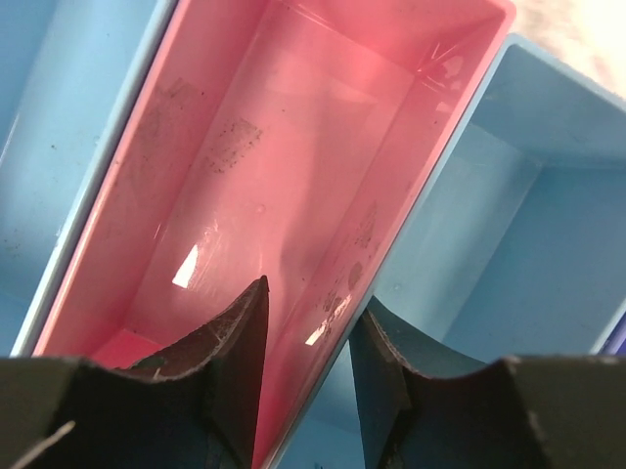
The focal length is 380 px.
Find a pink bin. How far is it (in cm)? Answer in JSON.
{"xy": [291, 122], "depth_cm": 16.6}
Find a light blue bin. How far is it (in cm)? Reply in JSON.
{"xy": [76, 56], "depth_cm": 16.6}
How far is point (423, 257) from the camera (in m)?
0.187
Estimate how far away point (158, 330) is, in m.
0.169
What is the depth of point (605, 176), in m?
0.157
